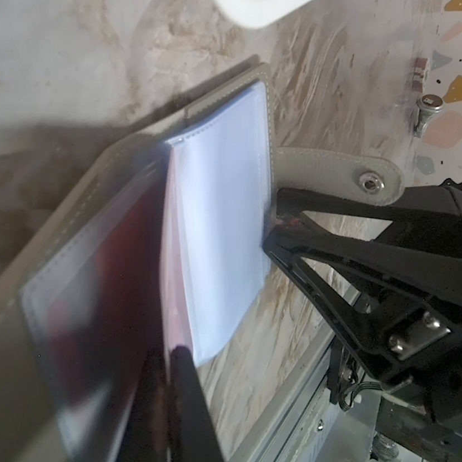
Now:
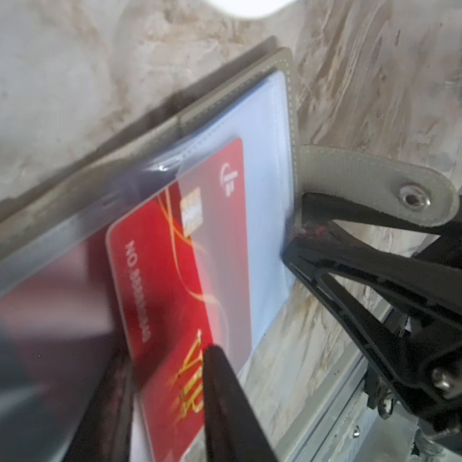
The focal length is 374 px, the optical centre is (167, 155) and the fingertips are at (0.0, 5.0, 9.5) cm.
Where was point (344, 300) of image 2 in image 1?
[315, 281]
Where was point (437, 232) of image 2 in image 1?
[389, 218]
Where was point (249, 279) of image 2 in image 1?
[231, 266]
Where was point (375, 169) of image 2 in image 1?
[339, 162]
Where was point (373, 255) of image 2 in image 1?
[339, 240]
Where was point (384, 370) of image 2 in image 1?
[350, 341]
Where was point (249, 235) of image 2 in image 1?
[234, 225]
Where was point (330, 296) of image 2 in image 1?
[303, 278]
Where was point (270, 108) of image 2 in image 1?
[254, 112]
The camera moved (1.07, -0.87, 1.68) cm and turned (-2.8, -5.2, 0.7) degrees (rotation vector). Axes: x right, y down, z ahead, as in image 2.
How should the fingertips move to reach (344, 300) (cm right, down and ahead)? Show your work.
Same point in image 1: (315, 281)
Lens distortion: small
Without the rotation = (315, 281) rotated by (2.8, 5.2, -0.7) degrees = (355, 264)
Parallax in y = 264 - 300 = -36 px
Pixels from centre = 264 - 155 = 109 px
Depth = (focal length × move down - pixels from centre × move ahead) / parallax = (374 × (-0.87) - 109 × 1.68) / (-36) = (-325.38 - 183.12) / (-36) = -508.5 / (-36) = 14.1 cm
Right of the camera ≈ 6.7 cm
Down from the camera ≈ 5.1 cm
Offset = (right, down, depth) - fingertips = (6.7, 5.1, 14.1) - (0.0, 5.0, 9.5) = (6.7, 0.1, 4.6) cm
Is that point where the fingertips would close? no
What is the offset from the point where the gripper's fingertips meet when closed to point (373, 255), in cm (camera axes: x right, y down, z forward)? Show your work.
Same point in image 1: (339, 240)
Lens distortion: small
Without the rotation = (339, 240) rotated by (2.8, 5.2, -0.7) degrees = (381, 222)
Parallax in y = 222 - 255 = -33 px
Pixels from centre = 222 - 155 = 67 px
Depth = (focal length × move down - pixels from centre × move ahead) / parallax = (374 × (-0.87) - 67 × 1.68) / (-33) = (-325.38 - 112.56) / (-33) = -437.94 / (-33) = 13.3 cm
Right of the camera ≈ 7.3 cm
Down from the camera ≈ 3.3 cm
Offset = (right, down, depth) - fingertips = (7.3, 3.3, 13.3) - (0.0, 5.0, 9.5) = (7.3, -1.7, 3.8) cm
Is that point where the fingertips would close? no
